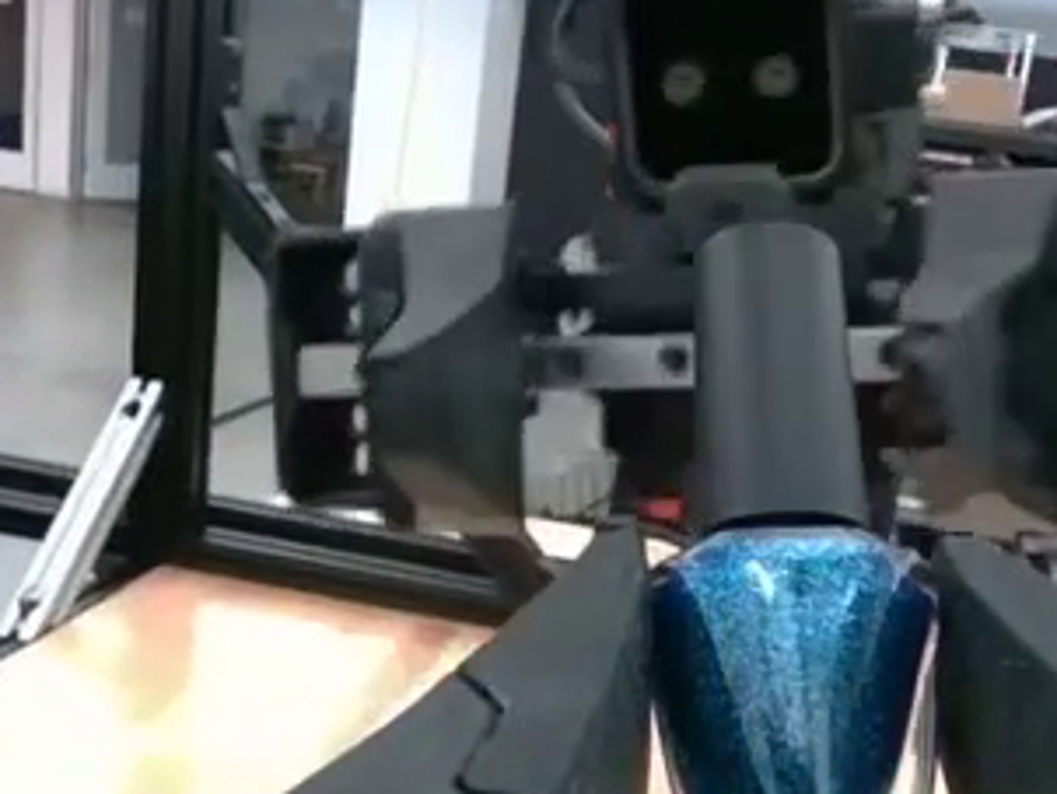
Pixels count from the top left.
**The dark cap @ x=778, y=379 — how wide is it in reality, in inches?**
0.6 in

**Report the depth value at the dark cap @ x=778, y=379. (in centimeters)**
10.3 cm

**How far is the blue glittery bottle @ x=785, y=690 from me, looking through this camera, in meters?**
0.087 m

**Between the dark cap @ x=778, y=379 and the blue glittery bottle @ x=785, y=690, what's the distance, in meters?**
0.029 m

